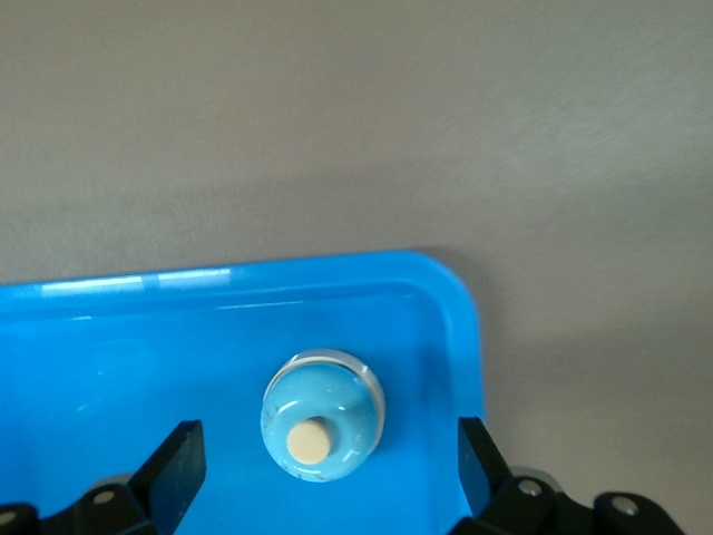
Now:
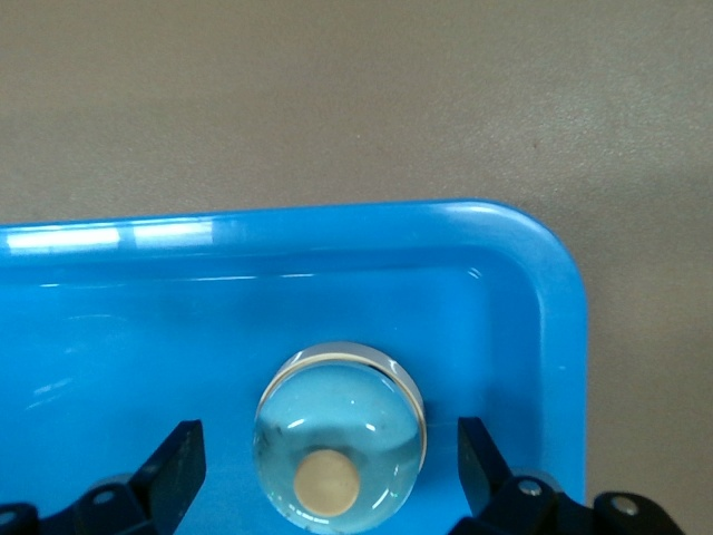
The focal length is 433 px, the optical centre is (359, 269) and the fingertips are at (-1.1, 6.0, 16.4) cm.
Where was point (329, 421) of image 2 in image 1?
[312, 402]
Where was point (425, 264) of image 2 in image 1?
[375, 292]
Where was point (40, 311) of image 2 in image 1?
[84, 337]
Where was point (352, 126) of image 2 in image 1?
[323, 197]
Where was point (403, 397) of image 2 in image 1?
[364, 385]
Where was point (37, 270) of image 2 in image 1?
[78, 309]
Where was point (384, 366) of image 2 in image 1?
[350, 364]
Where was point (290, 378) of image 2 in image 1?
[286, 374]
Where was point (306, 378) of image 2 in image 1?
[296, 374]
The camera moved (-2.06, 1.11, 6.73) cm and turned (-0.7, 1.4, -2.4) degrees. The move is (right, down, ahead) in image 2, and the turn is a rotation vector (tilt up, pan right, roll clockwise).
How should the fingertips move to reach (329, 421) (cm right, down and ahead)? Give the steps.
Match in image 1: (312, 402)
Lens distortion: small
With the camera's turn undone = (312, 402) rotated by (0.7, -1.4, 2.4) degrees = (296, 394)
Shift in x = 296 − 329 = -33 px
Pixels from centre = 296 − 359 = -63 px
Depth = (focal length × move right − pixels from centre × move ahead) / shift = (433 × (-2.06) − (-63) × 6.73) / (-33) = (-891.98 − (-423.99)) / (-33) = -467.99 / (-33) = 14.2 cm
Right of the camera = (x − centre x) × depth / focal length = (329 − 359) × 14.2 / 433 = -1.0 cm
Down from the camera = (y − centre y) × depth / focal length = (421 − 269) × 14.2 / 433 = 5.0 cm
Offset = (right, down, depth) − fingertips = (-1.0, 5.0, 14.2) − (-1.1, 6.0, 16.4) = (0.1, -1.0, -2.2) cm
If I closed now, would that point be between the fingertips? maybe
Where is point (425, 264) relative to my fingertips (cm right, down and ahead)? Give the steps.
Match in image 1: (375, 292)
Lens distortion: small
With the camera's turn undone = (375, 292) rotated by (0.7, -1.4, 2.4) degrees = (364, 287)
Shift in x = 364 − 425 = -61 px
Pixels from centre = 364 − 359 = 5 px
Depth = (focal length × move right − pixels from centre × move ahead) / shift = (433 × (-2.06) − 5 × 6.73) / (-61) = (-891.98 − 33.65) / (-61) = -925.63 / (-61) = 15.2 cm
Right of the camera = (x − centre x) × depth / focal length = (425 − 359) × 15.2 / 433 = 2.3 cm
Down from the camera = (y − centre y) × depth / focal length = (264 − 269) × 15.2 / 433 = -0.2 cm
Offset = (right, down, depth) − fingertips = (2.3, -0.2, 15.2) − (-1.1, 6.0, 16.4) = (3.4, -6.2, -1.2) cm
If I closed now, would that point be between the fingertips? no
